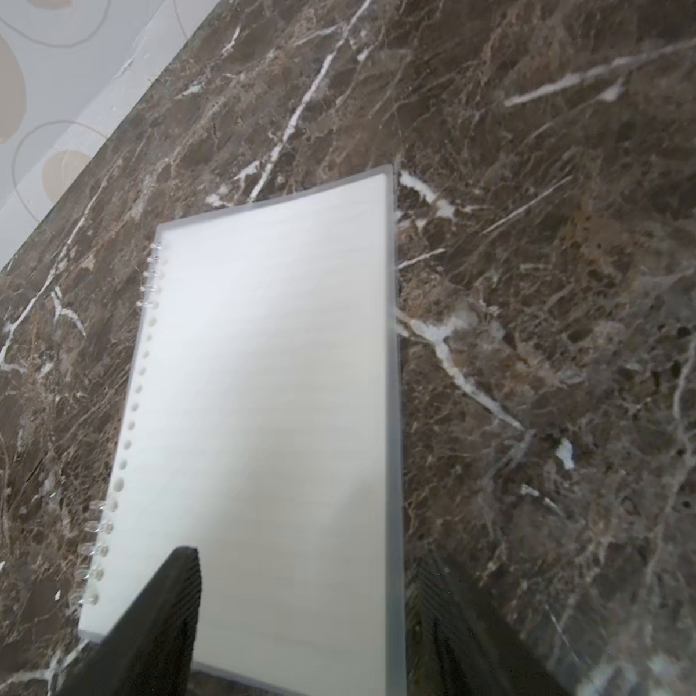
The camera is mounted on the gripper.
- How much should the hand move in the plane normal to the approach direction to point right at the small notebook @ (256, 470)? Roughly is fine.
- left by 0.02 m, down by 0.04 m
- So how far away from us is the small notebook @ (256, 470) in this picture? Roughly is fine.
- about 0.18 m
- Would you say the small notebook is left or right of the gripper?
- left
